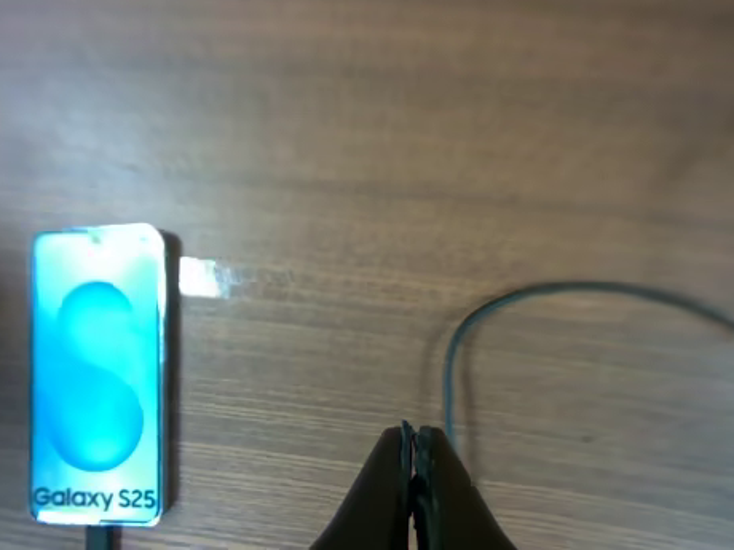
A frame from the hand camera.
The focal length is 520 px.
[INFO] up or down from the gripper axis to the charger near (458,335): down
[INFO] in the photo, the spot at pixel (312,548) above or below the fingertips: below
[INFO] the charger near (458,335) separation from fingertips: 16.3cm
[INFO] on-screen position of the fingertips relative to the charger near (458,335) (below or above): below
